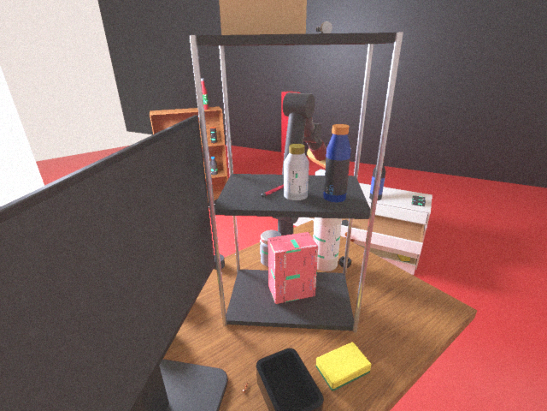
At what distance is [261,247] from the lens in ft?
2.97

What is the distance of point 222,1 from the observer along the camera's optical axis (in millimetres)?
503

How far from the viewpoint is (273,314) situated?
74.2 centimetres

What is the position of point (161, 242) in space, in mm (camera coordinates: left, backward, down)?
(170, -476, 57)

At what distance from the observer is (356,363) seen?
2.007 ft

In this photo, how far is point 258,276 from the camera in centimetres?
86.9

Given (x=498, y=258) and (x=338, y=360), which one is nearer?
(x=338, y=360)

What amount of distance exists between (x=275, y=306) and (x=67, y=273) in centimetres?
53.9

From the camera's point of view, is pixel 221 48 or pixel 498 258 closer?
pixel 221 48

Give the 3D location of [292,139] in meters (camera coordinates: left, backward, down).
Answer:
(-0.053, -0.866, -0.184)

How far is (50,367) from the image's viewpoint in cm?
29.2

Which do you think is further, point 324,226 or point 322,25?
point 324,226

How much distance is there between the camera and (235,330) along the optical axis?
2.359 feet

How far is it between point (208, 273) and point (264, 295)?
0.618 ft

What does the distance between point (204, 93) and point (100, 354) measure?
2.38m

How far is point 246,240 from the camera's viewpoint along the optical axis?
236.2cm

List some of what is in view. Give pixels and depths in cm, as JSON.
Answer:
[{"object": "bottle", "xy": [337, 164], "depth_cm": 58.3}, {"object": "sponge", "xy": [343, 366], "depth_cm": 60.7}, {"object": "box", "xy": [292, 266], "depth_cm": 73.4}]

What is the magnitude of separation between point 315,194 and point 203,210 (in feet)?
0.76
